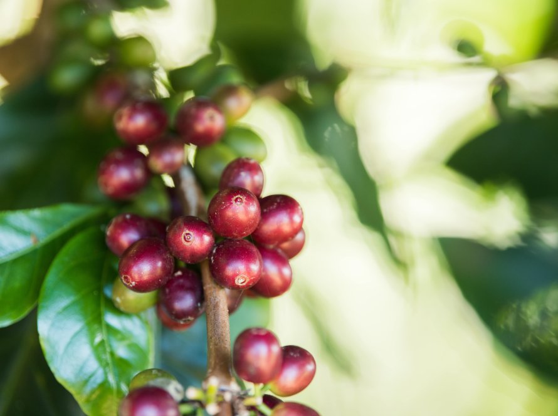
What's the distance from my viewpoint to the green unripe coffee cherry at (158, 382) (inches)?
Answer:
8.1
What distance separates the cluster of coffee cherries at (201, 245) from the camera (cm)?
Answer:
22.4
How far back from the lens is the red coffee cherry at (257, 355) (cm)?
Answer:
20.6
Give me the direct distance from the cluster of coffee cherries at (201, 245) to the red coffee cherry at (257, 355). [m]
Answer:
0.035
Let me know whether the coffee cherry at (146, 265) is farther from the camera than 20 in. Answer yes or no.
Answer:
No.
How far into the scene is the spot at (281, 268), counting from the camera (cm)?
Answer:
24.2
